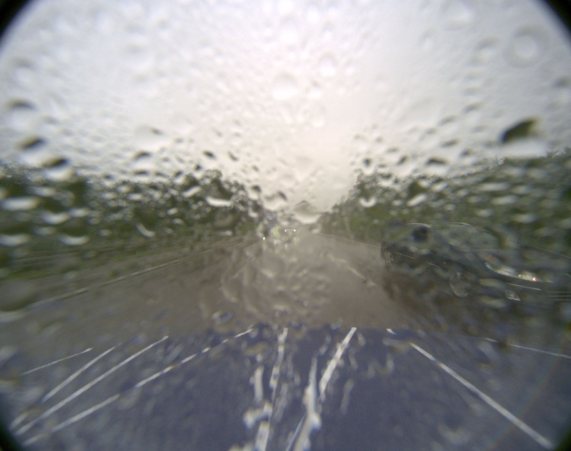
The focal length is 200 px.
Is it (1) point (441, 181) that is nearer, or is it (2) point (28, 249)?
(2) point (28, 249)

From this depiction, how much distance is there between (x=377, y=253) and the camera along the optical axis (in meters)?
6.98

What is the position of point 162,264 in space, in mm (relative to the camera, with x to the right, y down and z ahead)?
(-6006, 1774, 9664)

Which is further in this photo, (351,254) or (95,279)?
(351,254)

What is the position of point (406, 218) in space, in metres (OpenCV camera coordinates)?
(8.93, -0.68, 14.97)

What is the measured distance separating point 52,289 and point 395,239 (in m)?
9.36

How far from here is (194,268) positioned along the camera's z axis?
8.42 meters

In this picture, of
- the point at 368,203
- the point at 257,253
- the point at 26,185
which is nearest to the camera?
the point at 257,253

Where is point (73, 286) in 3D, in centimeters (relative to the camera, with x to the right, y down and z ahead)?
(-679, 186, 641)

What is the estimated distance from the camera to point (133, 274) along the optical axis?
786 cm

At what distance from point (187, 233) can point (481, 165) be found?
4605cm

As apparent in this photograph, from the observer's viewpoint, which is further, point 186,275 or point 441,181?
point 441,181

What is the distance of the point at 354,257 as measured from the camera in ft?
31.8

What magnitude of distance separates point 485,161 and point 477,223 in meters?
36.3

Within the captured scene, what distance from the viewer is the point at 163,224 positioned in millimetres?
28959

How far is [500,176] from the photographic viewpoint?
2723 cm

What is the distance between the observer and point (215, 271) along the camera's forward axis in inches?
308

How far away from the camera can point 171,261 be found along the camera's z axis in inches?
421

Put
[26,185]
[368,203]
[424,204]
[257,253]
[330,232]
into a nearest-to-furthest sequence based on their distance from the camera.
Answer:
[257,253] < [330,232] < [424,204] < [26,185] < [368,203]

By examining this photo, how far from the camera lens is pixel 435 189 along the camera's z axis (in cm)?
4092

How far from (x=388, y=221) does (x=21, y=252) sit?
21.4m

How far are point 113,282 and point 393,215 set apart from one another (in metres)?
18.7

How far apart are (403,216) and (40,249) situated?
73.8ft
